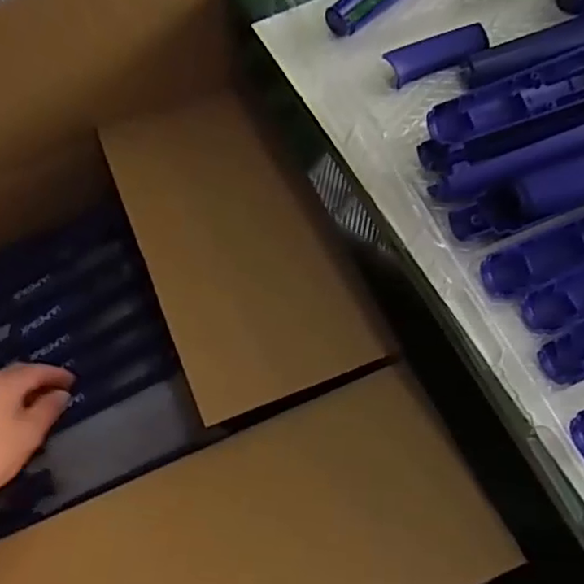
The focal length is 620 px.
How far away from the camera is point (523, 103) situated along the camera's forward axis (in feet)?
1.500

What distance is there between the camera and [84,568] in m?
0.476

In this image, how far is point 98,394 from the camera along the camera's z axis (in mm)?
665

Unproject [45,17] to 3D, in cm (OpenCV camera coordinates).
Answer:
(-21.0, -23.4, 53.1)

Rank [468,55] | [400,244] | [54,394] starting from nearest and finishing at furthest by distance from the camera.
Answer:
[400,244] → [468,55] → [54,394]

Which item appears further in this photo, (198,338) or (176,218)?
(176,218)

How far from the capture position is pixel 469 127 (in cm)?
44.4

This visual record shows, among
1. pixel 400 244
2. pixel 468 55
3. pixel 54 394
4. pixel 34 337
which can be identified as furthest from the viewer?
pixel 34 337

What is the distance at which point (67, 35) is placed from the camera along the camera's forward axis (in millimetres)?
550

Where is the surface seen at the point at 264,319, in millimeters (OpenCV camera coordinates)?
(-24, 24, 560)

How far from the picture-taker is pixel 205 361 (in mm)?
533

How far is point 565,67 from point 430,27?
123mm

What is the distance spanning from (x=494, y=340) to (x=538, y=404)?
46 millimetres

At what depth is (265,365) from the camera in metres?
0.537

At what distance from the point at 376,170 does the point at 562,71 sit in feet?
0.528

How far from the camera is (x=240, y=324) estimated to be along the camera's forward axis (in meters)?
0.555

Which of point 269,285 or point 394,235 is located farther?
point 269,285

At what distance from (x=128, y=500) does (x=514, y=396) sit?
0.316 meters

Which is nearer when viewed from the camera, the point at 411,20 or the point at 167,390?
the point at 411,20

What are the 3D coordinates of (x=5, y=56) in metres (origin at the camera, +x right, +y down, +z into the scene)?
(-0.254, -0.209, 0.553)

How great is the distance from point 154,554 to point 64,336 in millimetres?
276

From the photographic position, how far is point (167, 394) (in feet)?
2.196

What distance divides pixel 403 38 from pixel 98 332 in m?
0.430
